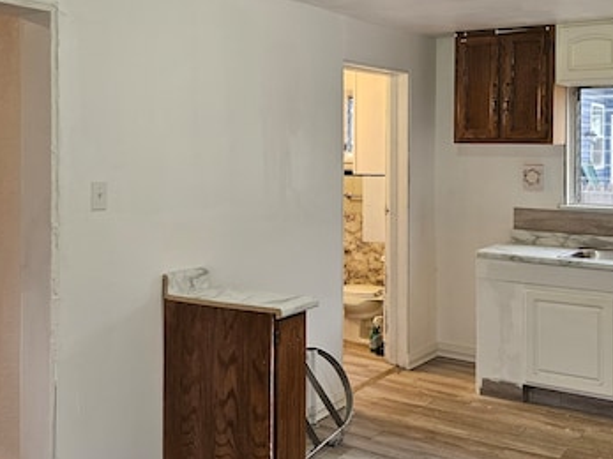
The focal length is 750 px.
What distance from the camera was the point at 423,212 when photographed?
5266 millimetres

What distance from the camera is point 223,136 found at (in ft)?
11.6

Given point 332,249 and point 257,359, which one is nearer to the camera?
point 257,359

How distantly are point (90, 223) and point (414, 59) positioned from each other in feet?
9.28

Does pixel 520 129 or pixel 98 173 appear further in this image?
pixel 520 129

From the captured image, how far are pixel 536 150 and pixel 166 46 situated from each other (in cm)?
278

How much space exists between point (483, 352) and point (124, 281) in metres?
2.43

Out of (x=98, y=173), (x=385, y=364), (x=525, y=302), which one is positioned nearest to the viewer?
(x=98, y=173)

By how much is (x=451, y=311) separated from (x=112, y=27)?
3390 millimetres

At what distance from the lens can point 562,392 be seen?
4404 millimetres

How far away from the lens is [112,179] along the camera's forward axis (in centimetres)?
303

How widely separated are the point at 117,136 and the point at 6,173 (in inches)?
21.7

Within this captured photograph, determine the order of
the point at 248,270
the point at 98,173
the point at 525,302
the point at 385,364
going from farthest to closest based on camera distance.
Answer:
the point at 385,364 > the point at 525,302 > the point at 248,270 > the point at 98,173

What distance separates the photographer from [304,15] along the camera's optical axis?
156 inches

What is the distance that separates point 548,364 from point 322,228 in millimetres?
1559

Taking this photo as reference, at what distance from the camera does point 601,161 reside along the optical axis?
4.78 metres

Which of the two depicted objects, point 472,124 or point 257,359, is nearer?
point 257,359

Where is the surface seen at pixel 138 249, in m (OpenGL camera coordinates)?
(-0.69, -0.08, -3.17)

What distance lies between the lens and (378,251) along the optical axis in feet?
20.3

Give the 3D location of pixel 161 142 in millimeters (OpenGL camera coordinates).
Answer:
(-617, 378, -3222)

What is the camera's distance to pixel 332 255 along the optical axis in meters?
4.35

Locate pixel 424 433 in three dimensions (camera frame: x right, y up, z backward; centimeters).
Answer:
(64, -109, -409)

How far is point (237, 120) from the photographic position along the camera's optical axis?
11.8 feet
